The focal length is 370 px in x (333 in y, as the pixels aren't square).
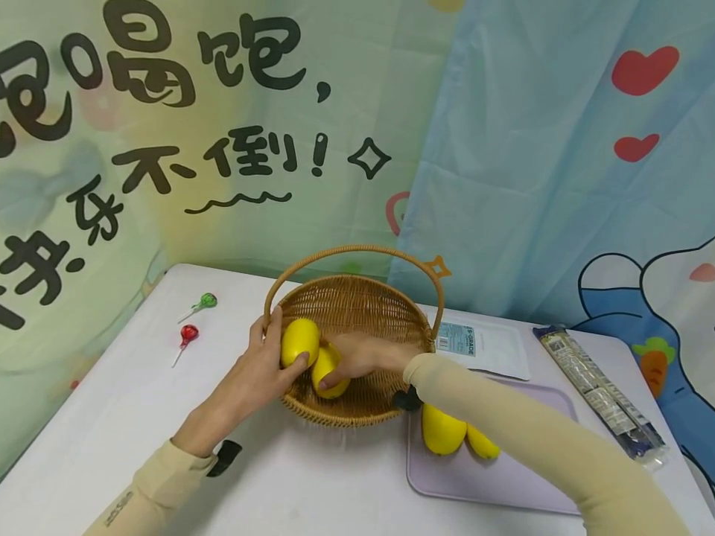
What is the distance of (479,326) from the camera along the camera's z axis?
2.422 feet

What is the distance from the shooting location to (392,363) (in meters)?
0.442

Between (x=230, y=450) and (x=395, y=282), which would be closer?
(x=230, y=450)

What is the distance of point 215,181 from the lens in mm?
654

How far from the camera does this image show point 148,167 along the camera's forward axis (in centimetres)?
58.2

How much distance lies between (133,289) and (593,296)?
88.9 cm

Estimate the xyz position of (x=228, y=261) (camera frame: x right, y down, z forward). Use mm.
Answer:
(-268, -16, 781)

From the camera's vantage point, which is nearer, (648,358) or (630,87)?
(630,87)

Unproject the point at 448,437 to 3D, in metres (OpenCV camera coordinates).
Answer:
(0.134, 0.279, 0.535)

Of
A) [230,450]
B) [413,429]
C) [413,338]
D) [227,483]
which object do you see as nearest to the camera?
[230,450]

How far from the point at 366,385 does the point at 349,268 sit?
283mm

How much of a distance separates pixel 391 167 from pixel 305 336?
338 mm

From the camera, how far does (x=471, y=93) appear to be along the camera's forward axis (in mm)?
493

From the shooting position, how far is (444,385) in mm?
399

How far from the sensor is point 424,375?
41.3cm

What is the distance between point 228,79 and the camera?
0.525 m

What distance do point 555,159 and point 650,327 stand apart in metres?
0.470

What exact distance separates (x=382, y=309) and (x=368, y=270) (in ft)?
0.502

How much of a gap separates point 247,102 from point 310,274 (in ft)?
1.234

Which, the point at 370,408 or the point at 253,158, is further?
the point at 253,158

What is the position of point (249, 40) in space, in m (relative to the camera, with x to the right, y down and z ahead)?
(-0.142, -0.335, 0.495)

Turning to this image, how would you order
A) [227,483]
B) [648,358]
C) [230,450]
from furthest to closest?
1. [648,358]
2. [227,483]
3. [230,450]

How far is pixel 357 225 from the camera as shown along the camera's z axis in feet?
2.346
